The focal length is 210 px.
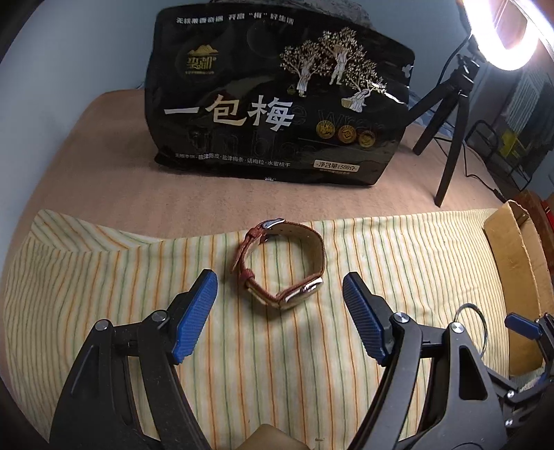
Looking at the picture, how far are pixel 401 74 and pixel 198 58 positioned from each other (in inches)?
6.89

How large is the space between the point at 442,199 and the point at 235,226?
0.266m

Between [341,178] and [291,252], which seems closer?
[291,252]

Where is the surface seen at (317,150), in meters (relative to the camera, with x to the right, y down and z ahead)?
(0.035, -0.059, 0.178)

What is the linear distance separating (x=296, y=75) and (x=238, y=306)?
6.96 inches

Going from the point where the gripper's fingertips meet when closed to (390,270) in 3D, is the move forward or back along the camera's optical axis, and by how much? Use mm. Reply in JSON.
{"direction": "forward", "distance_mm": 24}

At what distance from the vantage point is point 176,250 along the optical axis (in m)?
0.132

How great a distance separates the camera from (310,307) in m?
0.131

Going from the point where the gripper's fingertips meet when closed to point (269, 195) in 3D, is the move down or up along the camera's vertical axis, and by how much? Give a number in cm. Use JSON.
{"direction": "up", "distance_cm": 5.5}

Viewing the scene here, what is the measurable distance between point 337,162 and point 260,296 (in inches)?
5.26

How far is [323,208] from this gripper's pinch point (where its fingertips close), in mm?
81

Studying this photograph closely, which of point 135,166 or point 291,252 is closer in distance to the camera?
point 291,252

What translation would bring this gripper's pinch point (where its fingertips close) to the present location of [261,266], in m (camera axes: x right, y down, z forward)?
(-0.011, -0.003, 0.010)

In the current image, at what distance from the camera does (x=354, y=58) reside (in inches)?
5.20

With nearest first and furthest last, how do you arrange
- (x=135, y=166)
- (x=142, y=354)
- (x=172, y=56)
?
(x=142, y=354) < (x=172, y=56) < (x=135, y=166)

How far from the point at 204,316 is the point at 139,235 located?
87 millimetres

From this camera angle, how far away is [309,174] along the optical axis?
19.3cm

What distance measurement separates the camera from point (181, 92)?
0.135 m

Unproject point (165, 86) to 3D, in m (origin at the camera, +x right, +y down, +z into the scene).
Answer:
(-0.089, -0.105, 0.128)

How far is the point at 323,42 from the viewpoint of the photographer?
0.406ft

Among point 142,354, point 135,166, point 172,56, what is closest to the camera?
point 142,354

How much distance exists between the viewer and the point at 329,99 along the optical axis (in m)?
0.156

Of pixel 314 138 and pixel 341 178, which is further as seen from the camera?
pixel 341 178

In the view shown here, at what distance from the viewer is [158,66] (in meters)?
0.116

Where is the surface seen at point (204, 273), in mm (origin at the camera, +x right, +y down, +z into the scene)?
(-38, 28, 104)

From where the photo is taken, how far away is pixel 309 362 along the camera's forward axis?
10.9 cm

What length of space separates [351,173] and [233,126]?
0.388 feet
